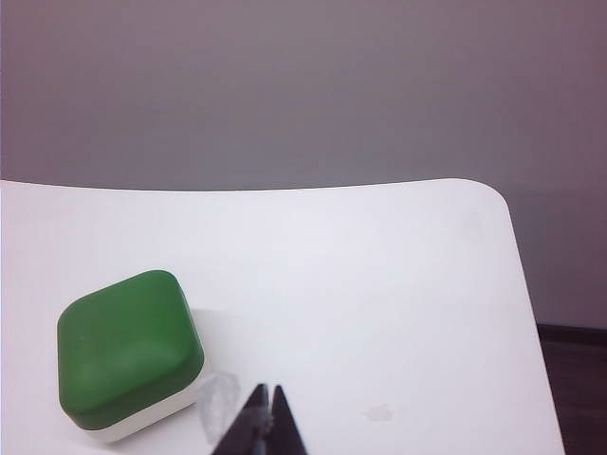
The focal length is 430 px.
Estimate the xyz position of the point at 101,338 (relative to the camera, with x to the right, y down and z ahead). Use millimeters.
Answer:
(-137, 74, 286)

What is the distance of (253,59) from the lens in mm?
735

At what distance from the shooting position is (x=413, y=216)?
0.429 metres

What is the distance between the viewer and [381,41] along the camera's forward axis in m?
0.673

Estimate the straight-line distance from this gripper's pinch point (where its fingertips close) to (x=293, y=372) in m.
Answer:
0.227

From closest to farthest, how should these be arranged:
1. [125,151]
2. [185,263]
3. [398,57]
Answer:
[185,263], [398,57], [125,151]

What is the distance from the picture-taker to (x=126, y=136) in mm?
903

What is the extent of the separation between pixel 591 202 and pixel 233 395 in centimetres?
76.4

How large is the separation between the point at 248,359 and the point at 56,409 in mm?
140

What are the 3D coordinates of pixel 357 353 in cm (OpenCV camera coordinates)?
(3.5, 9.4, 31.8)

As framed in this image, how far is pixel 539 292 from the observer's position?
3.276 feet

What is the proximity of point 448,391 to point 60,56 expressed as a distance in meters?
0.872

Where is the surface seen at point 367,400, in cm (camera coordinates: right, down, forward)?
(3.9, 11.6, 28.9)

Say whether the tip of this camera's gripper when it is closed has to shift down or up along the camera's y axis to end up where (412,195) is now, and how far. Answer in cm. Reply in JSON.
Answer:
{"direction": "up", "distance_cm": 6.9}

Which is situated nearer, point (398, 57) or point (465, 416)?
point (465, 416)

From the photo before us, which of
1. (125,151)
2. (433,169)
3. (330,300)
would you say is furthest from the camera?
(125,151)

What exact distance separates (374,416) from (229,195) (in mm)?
299

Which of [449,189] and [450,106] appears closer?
[449,189]

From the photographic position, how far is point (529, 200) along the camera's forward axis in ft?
2.654

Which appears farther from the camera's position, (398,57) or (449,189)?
(398,57)

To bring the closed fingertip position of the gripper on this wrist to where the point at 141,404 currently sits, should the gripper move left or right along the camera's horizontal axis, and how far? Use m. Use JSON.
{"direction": "left", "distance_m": 0.096}

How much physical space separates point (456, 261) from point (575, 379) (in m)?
1.053

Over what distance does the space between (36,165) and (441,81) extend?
0.905m

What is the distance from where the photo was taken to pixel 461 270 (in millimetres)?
367

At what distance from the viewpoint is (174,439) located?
28.4cm

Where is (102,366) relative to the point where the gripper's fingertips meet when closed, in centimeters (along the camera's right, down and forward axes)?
(-12.0, 5.0, 17.5)

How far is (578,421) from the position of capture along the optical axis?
42.56 inches
